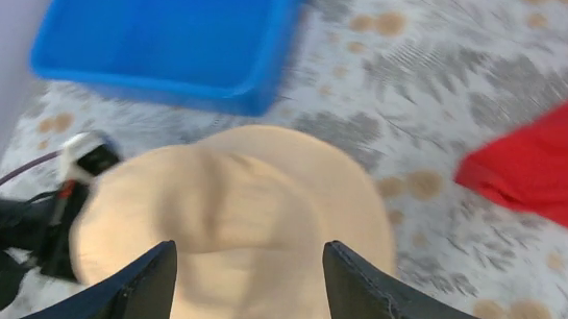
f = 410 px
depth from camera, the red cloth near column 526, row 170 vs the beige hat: farther
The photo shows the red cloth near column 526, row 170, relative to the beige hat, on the right.
